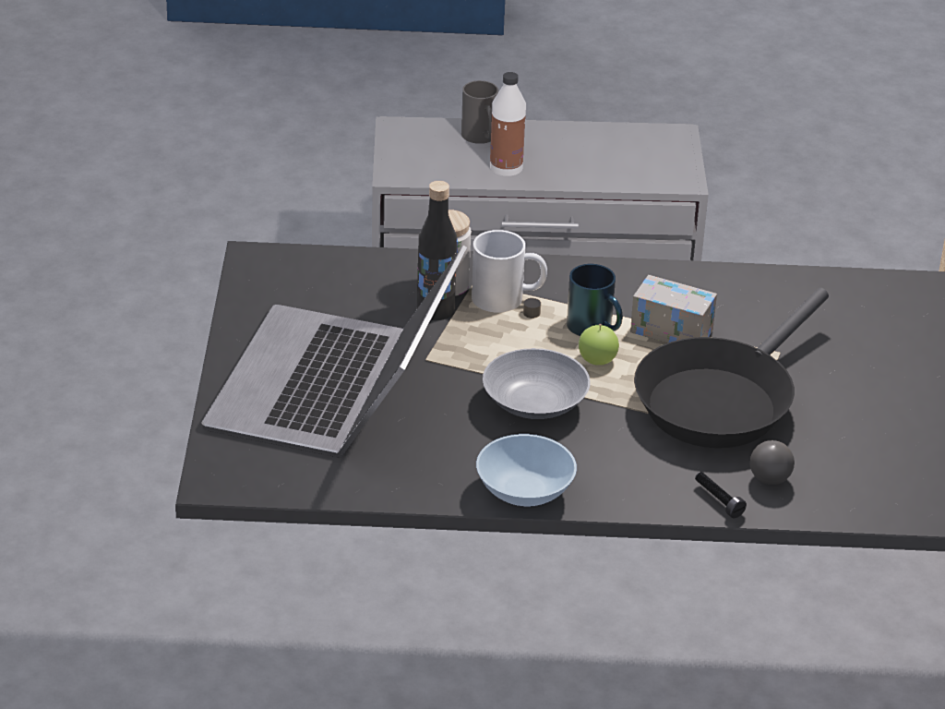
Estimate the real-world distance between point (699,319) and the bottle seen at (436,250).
42 centimeters
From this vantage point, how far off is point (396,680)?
438 centimeters
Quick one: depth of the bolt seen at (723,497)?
347 centimeters
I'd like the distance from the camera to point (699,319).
375 centimeters
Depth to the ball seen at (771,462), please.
349 centimeters
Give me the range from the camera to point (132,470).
484 centimeters
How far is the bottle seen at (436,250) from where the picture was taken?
375 centimeters
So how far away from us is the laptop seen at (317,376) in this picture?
369 centimeters
